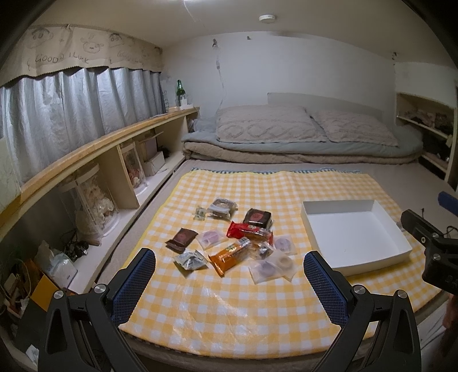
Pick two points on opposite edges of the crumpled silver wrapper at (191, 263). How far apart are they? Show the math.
Physical span ≈ 4.7 cm
Edges: (190, 251), (192, 271)
Span in pixels = sqrt((192 - 190)^2 + (271 - 251)^2) = 20 px
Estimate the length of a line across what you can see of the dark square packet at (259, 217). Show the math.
Physical span ≈ 8.0 cm
Edges: (246, 214), (271, 221)
Span in pixels = sqrt((271 - 246)^2 + (221 - 214)^2) = 26 px
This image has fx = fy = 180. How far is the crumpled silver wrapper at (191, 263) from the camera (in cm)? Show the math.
Distance = focal length * physical span / span in pixels = 180 * 4.7 / 20 = 42.3 cm
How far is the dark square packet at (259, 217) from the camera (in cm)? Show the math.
Distance = focal length * physical span / span in pixels = 180 * 8.0 / 26 = 55.4 cm
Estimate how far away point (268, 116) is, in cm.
110.5
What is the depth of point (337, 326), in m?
0.234
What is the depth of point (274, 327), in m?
0.263
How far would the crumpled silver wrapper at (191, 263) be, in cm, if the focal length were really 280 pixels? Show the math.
Distance = focal length * physical span / span in pixels = 280 * 4.7 / 20 = 65.8 cm
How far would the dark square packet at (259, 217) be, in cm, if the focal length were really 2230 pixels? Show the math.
Distance = focal length * physical span / span in pixels = 2230 * 8.0 / 26 = 686.2 cm
